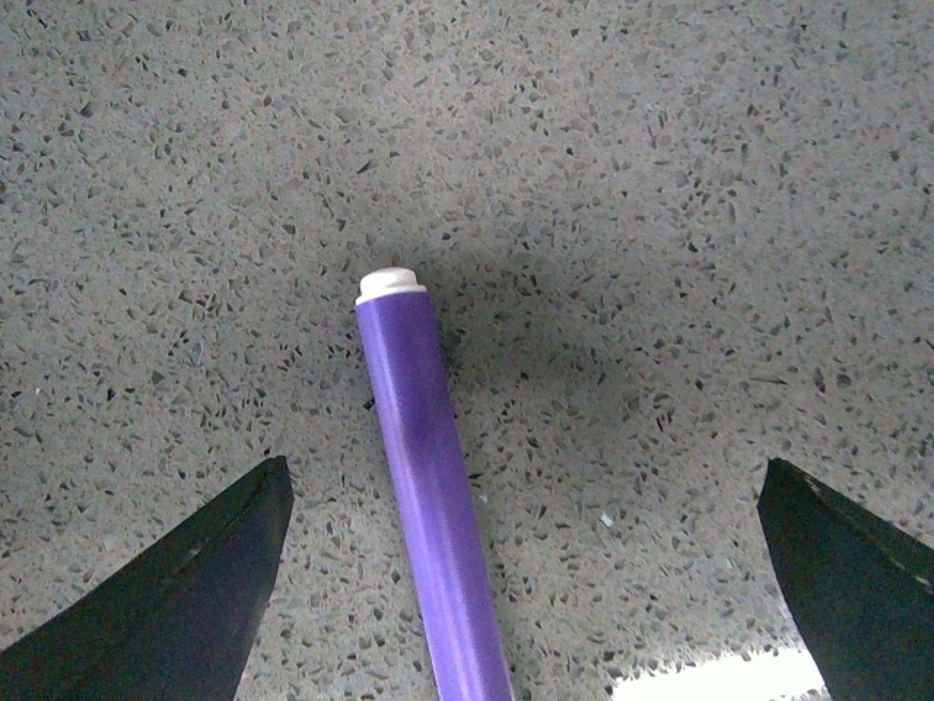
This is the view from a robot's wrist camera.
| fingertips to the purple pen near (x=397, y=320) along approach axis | 2.9 cm |
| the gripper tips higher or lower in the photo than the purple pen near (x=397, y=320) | lower |
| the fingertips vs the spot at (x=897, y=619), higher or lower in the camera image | higher |
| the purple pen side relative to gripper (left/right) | left |
